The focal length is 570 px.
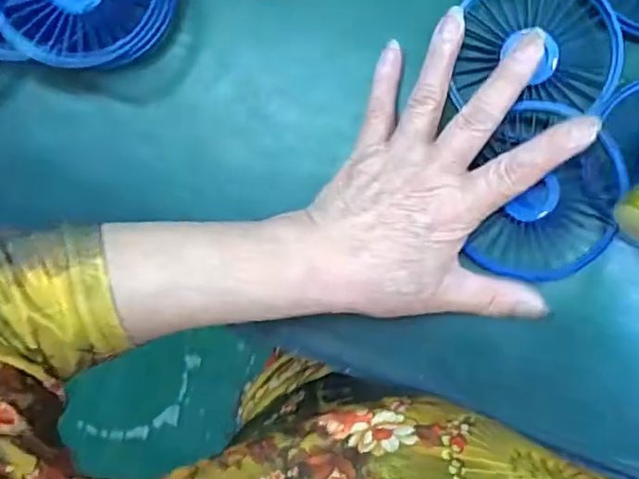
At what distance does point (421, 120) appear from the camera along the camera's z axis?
0.289 meters

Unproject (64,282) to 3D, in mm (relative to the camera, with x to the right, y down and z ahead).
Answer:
(-118, 19, 271)

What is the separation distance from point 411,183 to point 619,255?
12.3 centimetres

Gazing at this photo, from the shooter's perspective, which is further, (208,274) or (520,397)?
(520,397)

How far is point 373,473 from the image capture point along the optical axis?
0.800ft

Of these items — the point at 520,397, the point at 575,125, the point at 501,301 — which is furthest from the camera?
the point at 520,397

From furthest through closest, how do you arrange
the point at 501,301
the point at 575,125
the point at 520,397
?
the point at 520,397 > the point at 501,301 > the point at 575,125

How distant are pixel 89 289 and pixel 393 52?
196 mm

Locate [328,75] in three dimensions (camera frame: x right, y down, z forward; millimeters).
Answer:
(5, -94, 322)

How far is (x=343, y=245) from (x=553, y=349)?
0.138 metres

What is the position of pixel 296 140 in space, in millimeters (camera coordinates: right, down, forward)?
(-13, -57, 325)

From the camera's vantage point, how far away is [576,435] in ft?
1.029

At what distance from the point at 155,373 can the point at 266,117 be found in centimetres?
84.4

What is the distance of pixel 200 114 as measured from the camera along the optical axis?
1.115 ft

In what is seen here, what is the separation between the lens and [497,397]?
32.6 centimetres

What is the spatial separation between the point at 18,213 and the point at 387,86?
0.223 meters

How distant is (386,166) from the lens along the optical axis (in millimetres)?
288

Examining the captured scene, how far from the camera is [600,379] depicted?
1.024 ft

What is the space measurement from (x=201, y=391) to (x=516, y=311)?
0.867 m

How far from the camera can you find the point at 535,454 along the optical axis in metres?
0.271

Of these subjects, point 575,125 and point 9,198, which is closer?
point 575,125

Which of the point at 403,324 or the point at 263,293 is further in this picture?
the point at 403,324

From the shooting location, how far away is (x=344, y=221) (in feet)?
0.928
